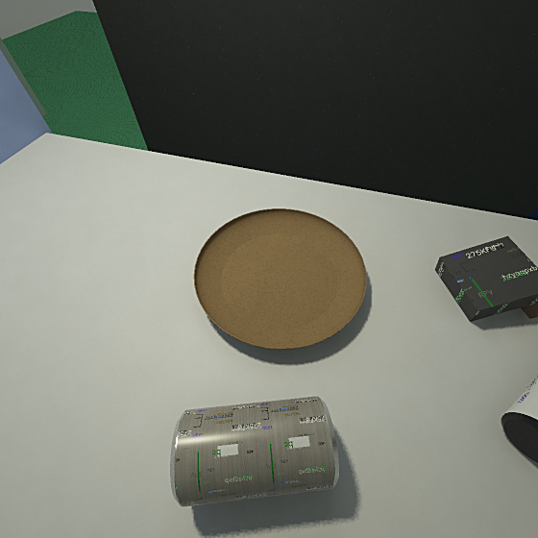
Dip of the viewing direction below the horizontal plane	53°
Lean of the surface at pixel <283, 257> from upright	90°
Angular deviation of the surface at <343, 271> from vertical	69°
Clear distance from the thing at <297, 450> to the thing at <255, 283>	5.0 cm
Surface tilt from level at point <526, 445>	90°
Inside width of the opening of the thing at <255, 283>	20.9 cm
